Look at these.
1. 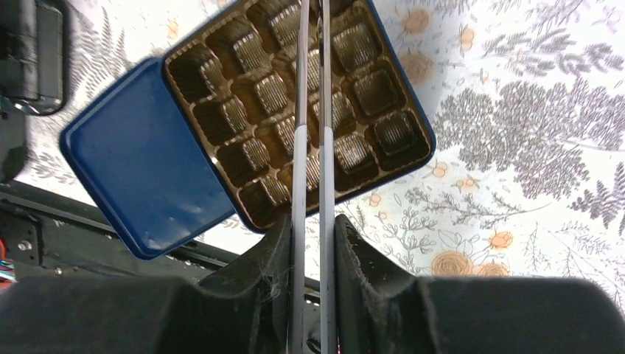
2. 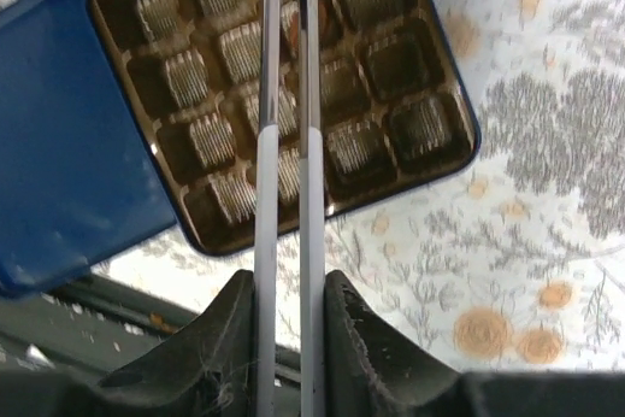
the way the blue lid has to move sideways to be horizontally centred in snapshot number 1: right.
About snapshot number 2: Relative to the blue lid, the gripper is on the right.
